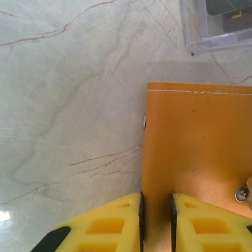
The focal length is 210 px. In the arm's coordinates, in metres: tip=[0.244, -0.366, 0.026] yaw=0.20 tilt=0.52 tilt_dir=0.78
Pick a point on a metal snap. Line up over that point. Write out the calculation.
Metal snap: at (242, 195)
Spot straight below the gripper: (158, 205)
Gap right in the image ≈ 0.038 m
Gap up in the image ≈ 0.001 m
Image right, in the arm's axes = (cos(yaw), sin(yaw)) = (cos(0.20), sin(0.20)) = (0.980, 0.199)
Image up, in the arm's axes = (-sin(yaw), cos(yaw)) = (-0.199, 0.980)
Move = gap right × image right + gap up × image up = 0.038 × (0.980, 0.199) + 0.001 × (-0.199, 0.980) = (0.037, 0.009) m
Target = tip + move = (0.244, -0.366) + (0.037, 0.009) = (0.281, -0.357) m
Length of the move = √(0.037² + 0.009²) = 0.038 m
Already lined up (within 0.02 m)? 0.038 ≥ 0.02, so no
